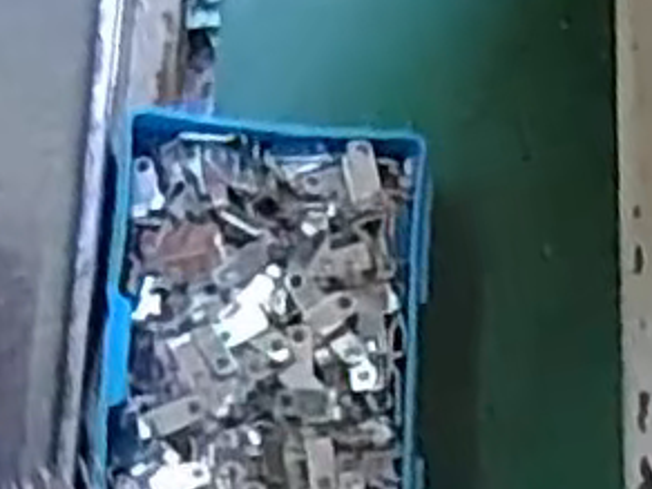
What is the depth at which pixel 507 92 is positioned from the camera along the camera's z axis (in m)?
0.357

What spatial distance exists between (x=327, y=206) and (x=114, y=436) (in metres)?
0.071

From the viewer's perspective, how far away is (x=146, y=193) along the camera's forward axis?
0.310 meters

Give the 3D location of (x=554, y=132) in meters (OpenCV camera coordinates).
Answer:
(0.058, -0.028, 0.357)

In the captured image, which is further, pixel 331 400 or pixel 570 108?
pixel 570 108

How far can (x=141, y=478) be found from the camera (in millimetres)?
289

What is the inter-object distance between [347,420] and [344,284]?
0.031 m

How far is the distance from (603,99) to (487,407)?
8.3 cm

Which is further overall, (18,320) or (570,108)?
(570,108)

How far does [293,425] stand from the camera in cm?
30.3

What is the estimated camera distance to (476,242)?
14.10 inches

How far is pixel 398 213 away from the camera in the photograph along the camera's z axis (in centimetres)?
31.3

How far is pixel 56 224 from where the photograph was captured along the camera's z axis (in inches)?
11.63

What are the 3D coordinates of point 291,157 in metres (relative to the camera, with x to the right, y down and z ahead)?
(-0.008, -0.020, 0.315)

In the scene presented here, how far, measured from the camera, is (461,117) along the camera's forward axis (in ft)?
1.172

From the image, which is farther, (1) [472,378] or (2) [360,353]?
(1) [472,378]

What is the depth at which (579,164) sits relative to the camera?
0.357m

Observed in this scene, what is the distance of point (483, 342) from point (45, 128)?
0.129m

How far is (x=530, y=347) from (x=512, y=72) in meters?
0.070

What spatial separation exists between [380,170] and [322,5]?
6.6 centimetres

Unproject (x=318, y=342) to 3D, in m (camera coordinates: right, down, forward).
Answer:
(-0.002, 0.022, 0.307)
